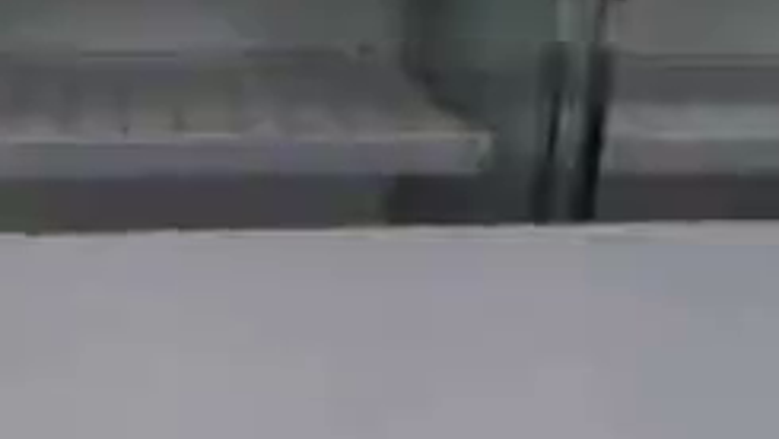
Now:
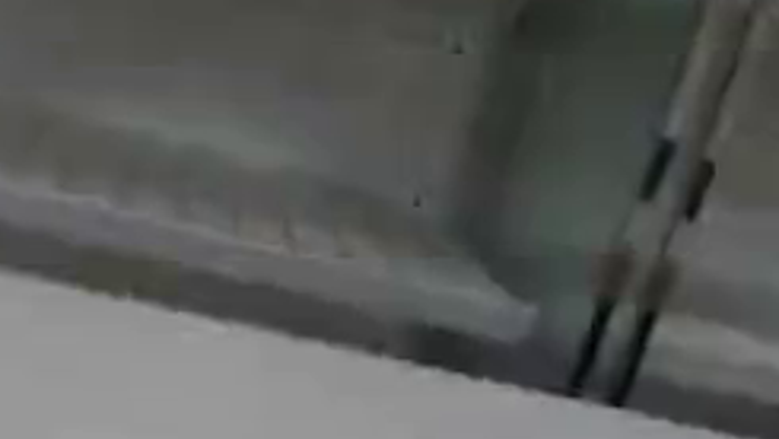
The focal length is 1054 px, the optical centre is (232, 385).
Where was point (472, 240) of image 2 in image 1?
[423, 76]
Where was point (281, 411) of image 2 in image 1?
[201, 301]
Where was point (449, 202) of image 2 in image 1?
[396, 43]
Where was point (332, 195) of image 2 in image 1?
[277, 66]
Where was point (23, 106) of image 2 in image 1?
out of view
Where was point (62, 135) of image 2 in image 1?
out of view
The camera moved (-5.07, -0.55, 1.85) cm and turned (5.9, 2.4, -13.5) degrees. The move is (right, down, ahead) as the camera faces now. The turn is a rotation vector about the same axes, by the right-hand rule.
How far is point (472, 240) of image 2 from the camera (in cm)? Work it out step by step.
Same point in image 1: (423, 76)
Lens distortion: small
Without the rotation = (423, 76) rotated by (-5.9, -2.4, 13.5) degrees = (427, 238)
Disparity in x = 427 - 472 = -45 px
Pixels from centre = 427 - 232 = 195 px
Depth = (focal length · move right - pixels from centre · move ahead) / disparity = (1054 · (-5.07) - 195 · 1.85) / (-45) = (-5343.78 - 360.75) / (-45) = -5704.53 / (-45) = 126.8 cm
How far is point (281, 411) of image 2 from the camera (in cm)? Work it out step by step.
Same point in image 1: (201, 301)
Lens distortion: small
Without the rotation = (201, 301) rotated by (-5.9, -2.4, 13.5) degrees = (165, 399)
Disparity in x = 165 - 281 = -116 px
Pixels from centre = 165 - 232 = -67 px
Depth = (focal length · move right - pixels from centre · move ahead) / disparity = (1054 · (-5.07) - (-67) · 1.85) / (-116) = (-5343.78 - (-123.95)) / (-116) = -5219.83 / (-116) = 45.0 cm
